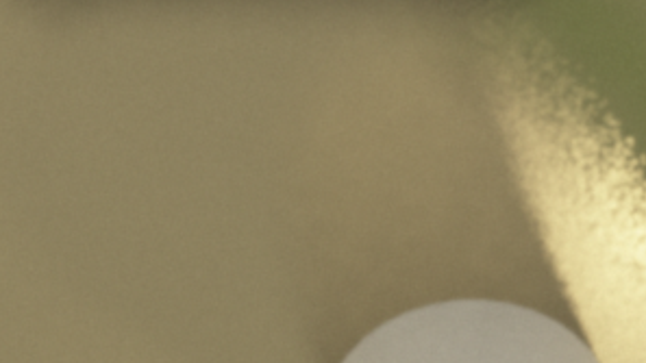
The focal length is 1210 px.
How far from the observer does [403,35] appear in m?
0.202

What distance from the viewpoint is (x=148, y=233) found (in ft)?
0.720

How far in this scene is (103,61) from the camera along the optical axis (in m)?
0.203

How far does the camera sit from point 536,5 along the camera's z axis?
199mm

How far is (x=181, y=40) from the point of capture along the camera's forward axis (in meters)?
0.202

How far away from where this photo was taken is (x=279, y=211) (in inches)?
8.56

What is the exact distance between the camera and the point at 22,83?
20.5 cm

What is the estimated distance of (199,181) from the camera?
21.4 centimetres
